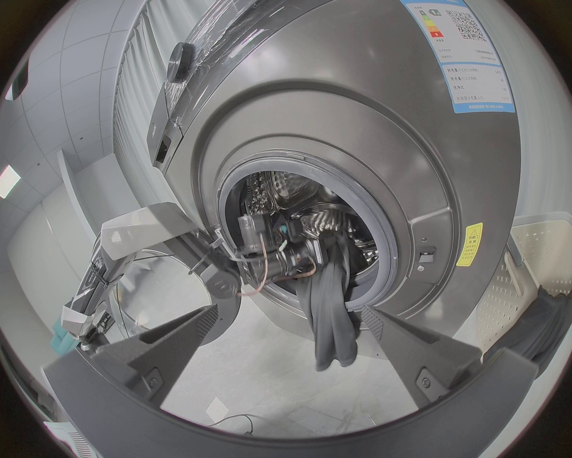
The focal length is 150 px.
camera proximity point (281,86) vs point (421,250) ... point (281,86)
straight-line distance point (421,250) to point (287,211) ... 0.512 meters
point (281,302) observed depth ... 0.402 meters
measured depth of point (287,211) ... 0.619 meters
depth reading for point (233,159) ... 0.201 meters
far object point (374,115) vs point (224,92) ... point (224,92)
